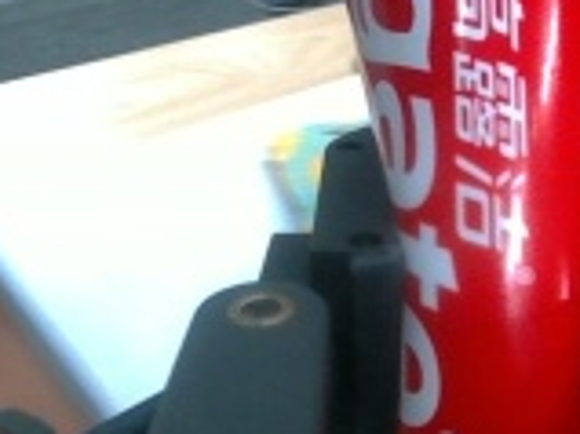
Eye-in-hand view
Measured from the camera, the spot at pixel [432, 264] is 0.08 m away.
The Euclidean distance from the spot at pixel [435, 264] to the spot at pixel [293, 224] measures 0.31 m.
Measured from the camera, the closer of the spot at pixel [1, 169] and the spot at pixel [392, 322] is the spot at pixel [392, 322].
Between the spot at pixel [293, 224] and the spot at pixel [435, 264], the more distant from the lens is the spot at pixel [293, 224].
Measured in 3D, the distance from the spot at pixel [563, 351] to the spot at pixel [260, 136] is 0.38 m.
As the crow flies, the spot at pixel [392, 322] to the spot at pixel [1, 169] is 0.37 m.
